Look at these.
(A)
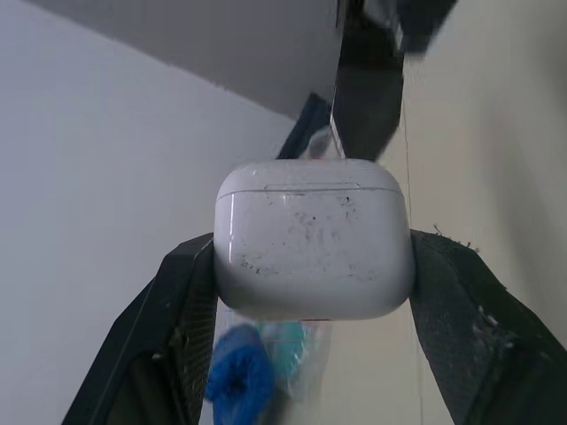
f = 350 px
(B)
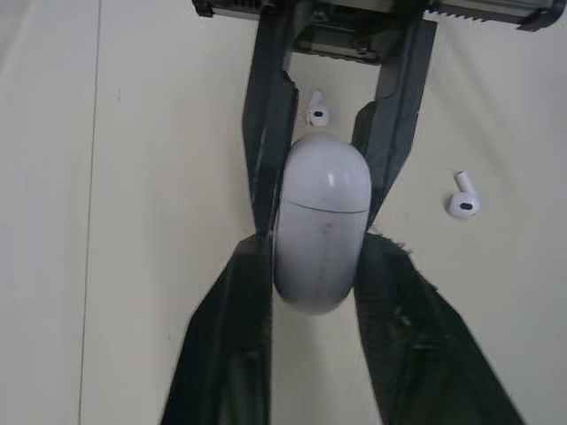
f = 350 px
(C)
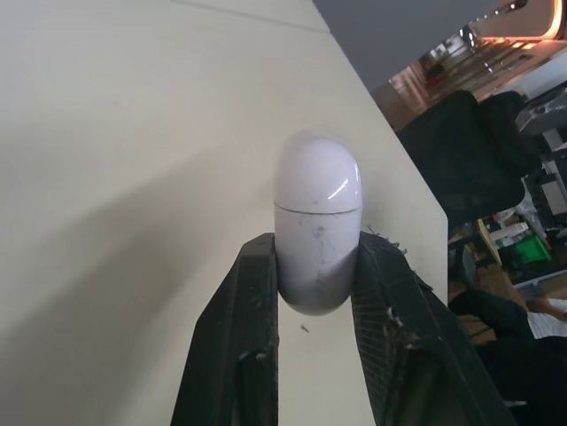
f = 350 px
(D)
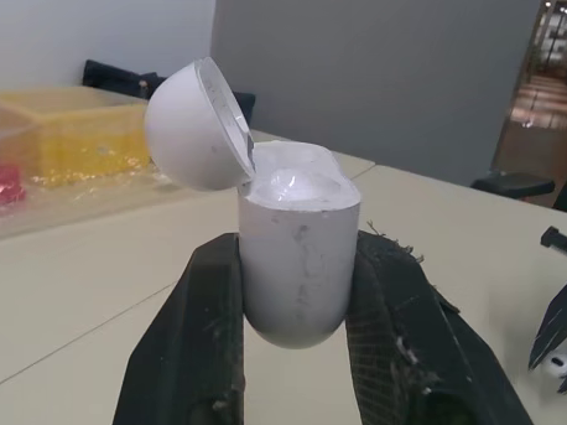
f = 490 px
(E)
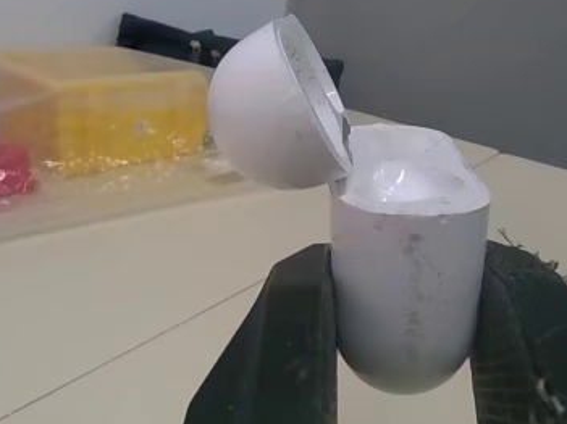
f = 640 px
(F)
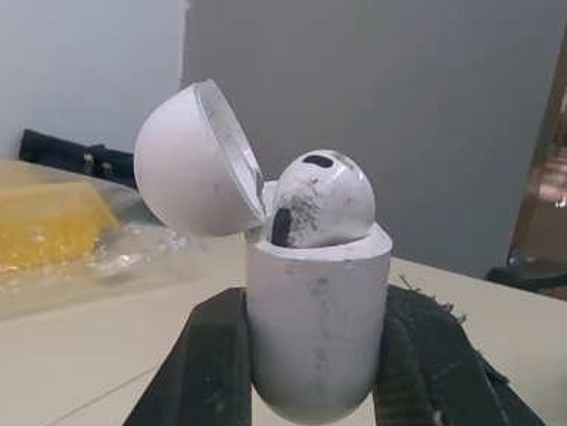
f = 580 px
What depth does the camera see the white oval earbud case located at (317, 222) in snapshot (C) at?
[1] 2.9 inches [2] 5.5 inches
1
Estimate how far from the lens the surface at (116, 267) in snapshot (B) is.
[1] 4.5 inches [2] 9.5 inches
2
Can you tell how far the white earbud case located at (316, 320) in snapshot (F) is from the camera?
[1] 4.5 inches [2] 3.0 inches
2
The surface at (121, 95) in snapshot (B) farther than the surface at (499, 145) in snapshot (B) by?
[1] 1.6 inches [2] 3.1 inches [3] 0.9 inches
2
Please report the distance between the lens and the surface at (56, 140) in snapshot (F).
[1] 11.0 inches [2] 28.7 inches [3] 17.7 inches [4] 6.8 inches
2
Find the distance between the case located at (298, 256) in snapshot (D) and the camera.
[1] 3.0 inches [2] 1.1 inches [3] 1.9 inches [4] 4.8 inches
1
